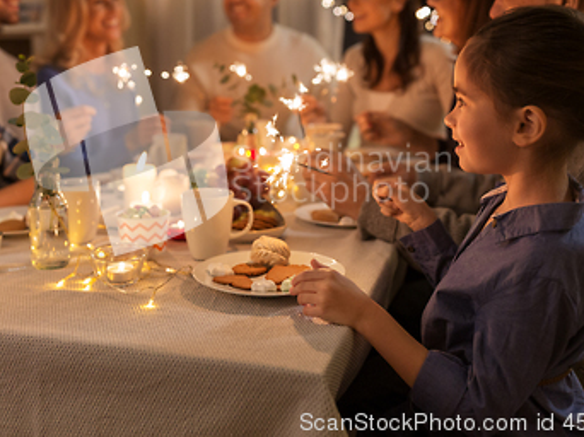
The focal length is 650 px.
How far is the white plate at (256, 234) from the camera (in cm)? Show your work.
Edges: (230, 237), (285, 230)
Real span ≈ 11.8 cm
Apparent span = sqrt((285 - 230)^2 + (237 - 230)^2) = 55 px
Depth = focal length * real span / apparent span = 650 * 11.8 / 55 = 139.5 cm
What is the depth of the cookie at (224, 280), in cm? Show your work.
Edges: (212, 279), (233, 279)
Real span ≈ 3.6 cm
Apparent span = 233 - 212 = 21 px
Depth = focal length * real span / apparent span = 650 * 3.6 / 21 = 111.4 cm
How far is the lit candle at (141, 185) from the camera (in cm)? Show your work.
Edges: (133, 163), (133, 205)
Real span ≈ 9.5 cm
Apparent span = 205 - 163 = 42 px
Depth = focal length * real span / apparent span = 650 * 9.5 / 42 = 147.0 cm
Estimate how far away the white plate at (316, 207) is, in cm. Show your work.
Edges: (294, 212), (356, 222)
Real span ≈ 15.4 cm
Apparent span = sqrt((356 - 294)^2 + (222 - 212)^2) = 63 px
Depth = focal length * real span / apparent span = 650 * 15.4 / 63 = 158.9 cm
